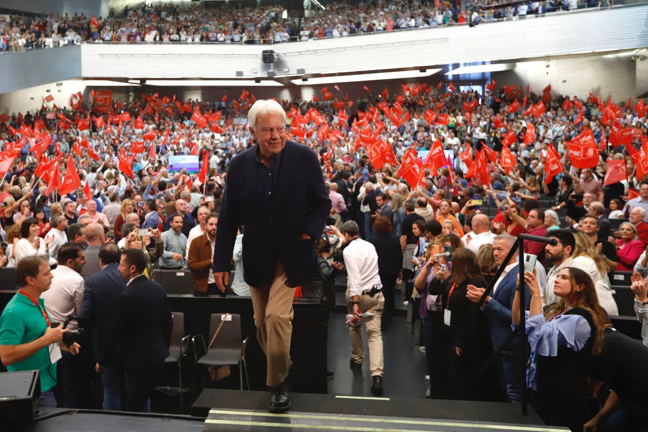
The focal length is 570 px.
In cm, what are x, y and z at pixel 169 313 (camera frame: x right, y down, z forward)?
(-128, 81, 471)

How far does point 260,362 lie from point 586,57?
2390cm

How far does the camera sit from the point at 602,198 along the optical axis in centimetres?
1031

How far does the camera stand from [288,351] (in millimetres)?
3176

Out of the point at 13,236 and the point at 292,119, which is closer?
the point at 13,236

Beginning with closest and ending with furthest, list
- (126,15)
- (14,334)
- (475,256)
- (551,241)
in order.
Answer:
(551,241) → (14,334) → (475,256) → (126,15)

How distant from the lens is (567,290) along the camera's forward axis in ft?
12.7

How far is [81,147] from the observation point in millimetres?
19578

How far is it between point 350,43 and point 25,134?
15991 millimetres

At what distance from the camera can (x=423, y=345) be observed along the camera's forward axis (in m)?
7.34

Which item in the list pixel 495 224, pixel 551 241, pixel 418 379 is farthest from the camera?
pixel 495 224

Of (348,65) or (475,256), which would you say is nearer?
(475,256)

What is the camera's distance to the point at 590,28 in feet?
74.2

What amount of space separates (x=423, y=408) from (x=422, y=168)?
26.6 feet

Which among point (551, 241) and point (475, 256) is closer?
point (551, 241)

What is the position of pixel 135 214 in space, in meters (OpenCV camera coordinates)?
(-2.57, -0.03, 7.77)

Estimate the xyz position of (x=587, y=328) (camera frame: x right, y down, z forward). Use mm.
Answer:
(1717, 737, 3725)

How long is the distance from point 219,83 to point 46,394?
99.9 ft

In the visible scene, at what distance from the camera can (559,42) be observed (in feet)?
77.0

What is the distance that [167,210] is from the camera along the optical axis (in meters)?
8.56

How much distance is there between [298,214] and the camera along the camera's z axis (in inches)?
123

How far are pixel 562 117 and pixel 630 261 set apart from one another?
13581mm

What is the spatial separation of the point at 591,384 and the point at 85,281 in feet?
13.3
